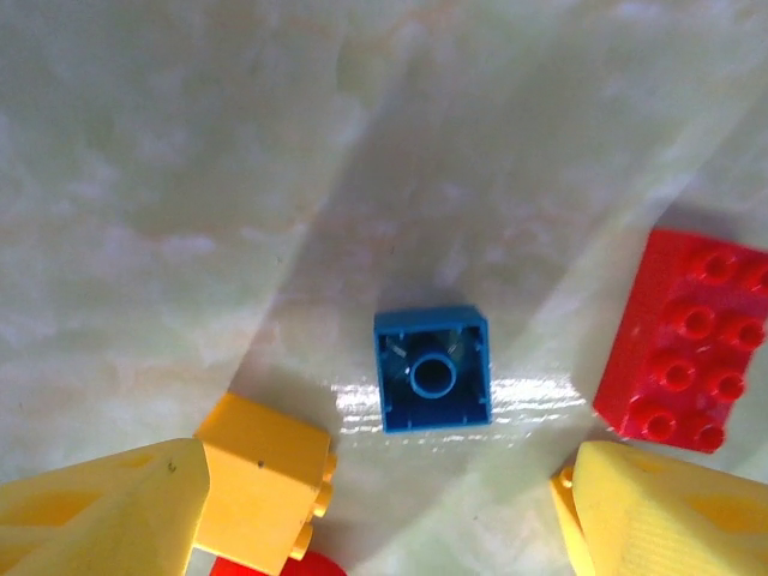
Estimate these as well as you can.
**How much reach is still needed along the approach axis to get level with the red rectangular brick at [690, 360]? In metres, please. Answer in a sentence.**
The axial distance from the jaws to the red rectangular brick at [690, 360] is 0.043 m.

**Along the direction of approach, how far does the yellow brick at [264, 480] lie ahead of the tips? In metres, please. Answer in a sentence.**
In the pointing direction, the distance still to close between the jaws and the yellow brick at [264, 480] is 0.018 m.

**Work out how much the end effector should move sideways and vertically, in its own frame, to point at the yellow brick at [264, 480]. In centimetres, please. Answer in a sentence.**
In gripper coordinates, pointing the fingers straight at the yellow brick at [264, 480] calls for a shift of 3.5 cm to the left and 3.8 cm down.

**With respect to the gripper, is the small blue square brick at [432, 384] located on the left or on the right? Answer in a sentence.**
Aligning the TCP with the small blue square brick at [432, 384] requires a shift to the right.

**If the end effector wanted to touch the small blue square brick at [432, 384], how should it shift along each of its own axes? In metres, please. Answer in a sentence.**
The TCP reaches the small blue square brick at [432, 384] after a tool-frame translation of 0.012 m to the right, 0.020 m down and 0.039 m forward.

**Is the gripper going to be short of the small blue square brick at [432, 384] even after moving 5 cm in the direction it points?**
no

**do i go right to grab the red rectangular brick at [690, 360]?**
yes

